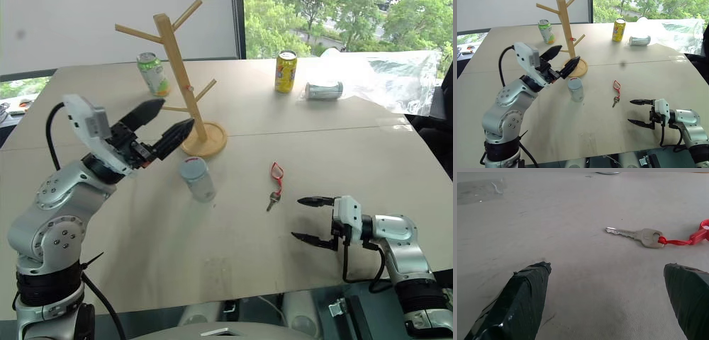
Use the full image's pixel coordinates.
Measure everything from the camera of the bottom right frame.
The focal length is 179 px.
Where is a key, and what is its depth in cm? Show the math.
Location: (638, 235)
Endpoints: (605, 231), (658, 239)
Size in pixels = √((658 − 605)² + (239 − 231)²) = 54 px
Actual size ≈ 4.8 cm
Distance = focal length × actual size ÷ size in pixels = 179 × 4.8 ÷ 54 = 15.9 cm
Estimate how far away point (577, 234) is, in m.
0.164
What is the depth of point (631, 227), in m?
0.173
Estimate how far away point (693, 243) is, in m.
0.157
